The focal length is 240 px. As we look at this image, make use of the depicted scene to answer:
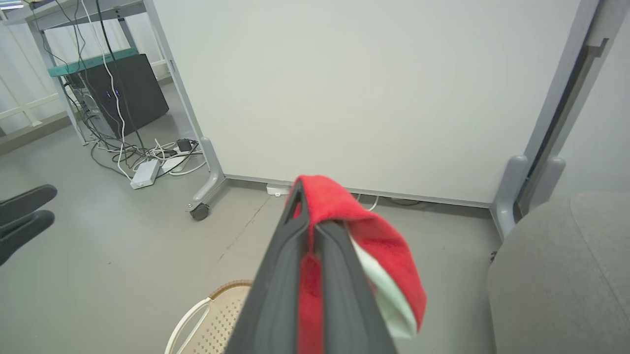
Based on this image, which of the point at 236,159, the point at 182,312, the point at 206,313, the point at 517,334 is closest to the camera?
the point at 517,334

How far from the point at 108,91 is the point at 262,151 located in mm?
1330

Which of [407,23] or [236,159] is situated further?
[236,159]

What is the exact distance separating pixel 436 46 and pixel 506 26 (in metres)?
0.127

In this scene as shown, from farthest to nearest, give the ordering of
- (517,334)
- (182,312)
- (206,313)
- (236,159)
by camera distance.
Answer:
1. (236,159)
2. (182,312)
3. (206,313)
4. (517,334)

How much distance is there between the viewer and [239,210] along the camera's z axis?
89.6 centimetres

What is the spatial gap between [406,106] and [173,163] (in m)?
1.132

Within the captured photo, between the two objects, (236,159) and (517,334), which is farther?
(236,159)

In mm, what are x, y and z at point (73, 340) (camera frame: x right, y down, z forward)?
(-604, 419, 565)

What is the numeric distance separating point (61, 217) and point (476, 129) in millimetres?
1577

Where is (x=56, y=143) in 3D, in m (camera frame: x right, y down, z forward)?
(-1.975, -0.246, 1.765)

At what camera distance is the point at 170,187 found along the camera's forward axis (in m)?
1.081

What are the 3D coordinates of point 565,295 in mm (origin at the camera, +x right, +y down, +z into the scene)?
(287, 136, 254)

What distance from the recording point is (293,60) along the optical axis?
0.616 meters

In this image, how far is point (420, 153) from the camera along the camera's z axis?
654mm

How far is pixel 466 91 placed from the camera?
1.743 ft

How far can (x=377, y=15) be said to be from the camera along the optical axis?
1.651ft

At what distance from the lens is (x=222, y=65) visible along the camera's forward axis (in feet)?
2.250

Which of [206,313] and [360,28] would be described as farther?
[360,28]

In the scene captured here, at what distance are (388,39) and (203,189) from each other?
0.773 meters

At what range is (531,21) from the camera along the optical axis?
427 mm

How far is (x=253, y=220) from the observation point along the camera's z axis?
2.766 ft

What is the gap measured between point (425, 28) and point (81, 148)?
2149 mm
